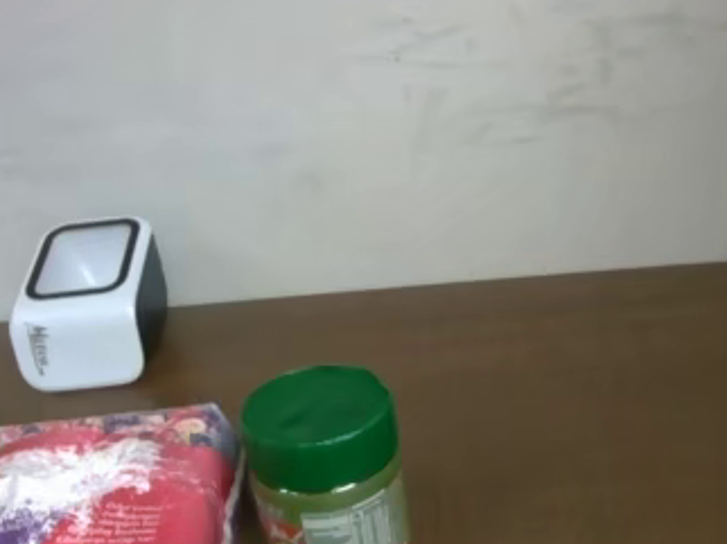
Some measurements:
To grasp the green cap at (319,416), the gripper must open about 6.4 cm.
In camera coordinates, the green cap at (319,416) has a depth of 30.7 cm.
